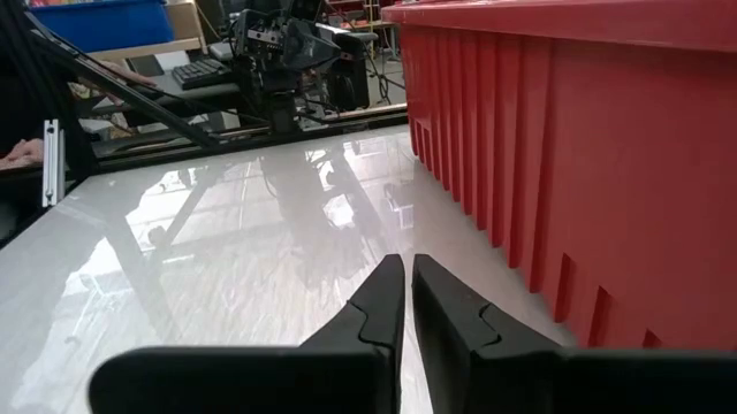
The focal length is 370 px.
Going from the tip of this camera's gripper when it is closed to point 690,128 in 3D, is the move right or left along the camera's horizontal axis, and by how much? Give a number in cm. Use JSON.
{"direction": "right", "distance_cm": 11.2}

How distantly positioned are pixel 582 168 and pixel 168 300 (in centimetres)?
37.3

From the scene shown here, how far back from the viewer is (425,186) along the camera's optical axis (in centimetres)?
51.9

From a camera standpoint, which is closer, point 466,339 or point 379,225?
point 466,339

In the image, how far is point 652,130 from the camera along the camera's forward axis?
15.9 cm

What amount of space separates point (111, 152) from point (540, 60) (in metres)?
0.799

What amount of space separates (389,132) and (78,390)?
0.601 m

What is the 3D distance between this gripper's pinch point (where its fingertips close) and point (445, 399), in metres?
0.041

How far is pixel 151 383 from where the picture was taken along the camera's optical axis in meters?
0.035

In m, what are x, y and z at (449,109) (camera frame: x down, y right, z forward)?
(-0.107, 0.085, 0.400)

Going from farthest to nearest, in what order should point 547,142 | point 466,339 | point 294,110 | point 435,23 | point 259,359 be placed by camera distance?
point 294,110 > point 435,23 > point 547,142 > point 466,339 > point 259,359

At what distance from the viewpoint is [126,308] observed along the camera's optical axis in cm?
36.0

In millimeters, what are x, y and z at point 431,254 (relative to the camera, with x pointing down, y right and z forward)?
(47, 62, 385)

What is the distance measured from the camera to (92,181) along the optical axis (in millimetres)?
680

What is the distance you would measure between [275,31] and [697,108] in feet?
1.675

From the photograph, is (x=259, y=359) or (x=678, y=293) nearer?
(x=259, y=359)

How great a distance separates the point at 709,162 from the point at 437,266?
0.400 feet

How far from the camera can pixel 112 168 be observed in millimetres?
707

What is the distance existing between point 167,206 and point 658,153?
579 mm

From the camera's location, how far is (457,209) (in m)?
0.457

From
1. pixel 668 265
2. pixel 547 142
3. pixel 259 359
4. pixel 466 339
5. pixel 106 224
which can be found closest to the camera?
pixel 259 359

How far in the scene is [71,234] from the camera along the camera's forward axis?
0.507 meters

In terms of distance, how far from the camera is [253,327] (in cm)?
32.1

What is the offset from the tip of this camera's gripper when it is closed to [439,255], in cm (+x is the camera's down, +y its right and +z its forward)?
(3.0, 5.9, 27.2)

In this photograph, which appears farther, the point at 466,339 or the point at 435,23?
the point at 435,23

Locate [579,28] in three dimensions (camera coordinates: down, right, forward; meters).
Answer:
(-0.086, 0.099, 0.176)

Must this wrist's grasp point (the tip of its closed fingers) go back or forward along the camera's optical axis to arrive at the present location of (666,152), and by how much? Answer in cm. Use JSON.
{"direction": "forward", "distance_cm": 4.5}
